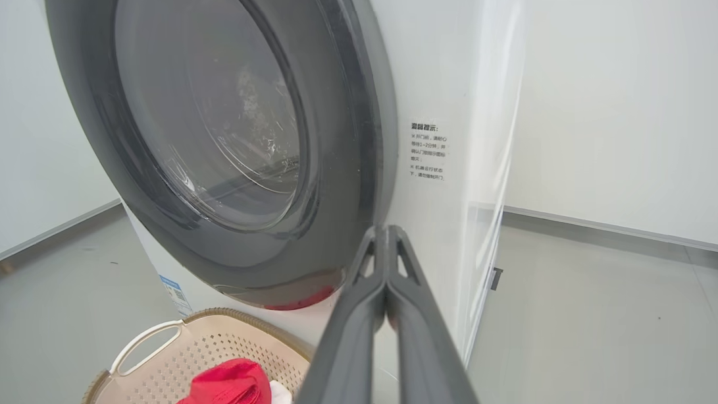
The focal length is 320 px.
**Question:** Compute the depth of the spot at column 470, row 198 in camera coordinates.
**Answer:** 28.2 centimetres.

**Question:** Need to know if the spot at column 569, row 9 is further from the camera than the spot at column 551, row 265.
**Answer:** No.

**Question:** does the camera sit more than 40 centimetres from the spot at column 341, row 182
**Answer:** No.

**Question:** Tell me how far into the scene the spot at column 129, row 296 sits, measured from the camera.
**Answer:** 86.1 centimetres.

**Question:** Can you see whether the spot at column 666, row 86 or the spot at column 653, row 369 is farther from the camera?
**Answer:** The spot at column 666, row 86.

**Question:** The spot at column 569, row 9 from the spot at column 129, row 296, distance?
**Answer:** 128.5 centimetres.

